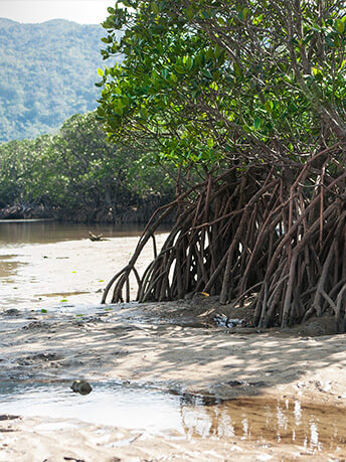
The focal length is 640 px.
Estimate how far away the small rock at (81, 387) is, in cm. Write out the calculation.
Endpoints: (70, 387), (92, 387)
Physical size ~ 15.6 cm
Apparent size = 92 - 70 = 22 px
Distance from the camera = focal length * physical size / apparent size = 640 * 15.6 / 22 = 453.8 cm
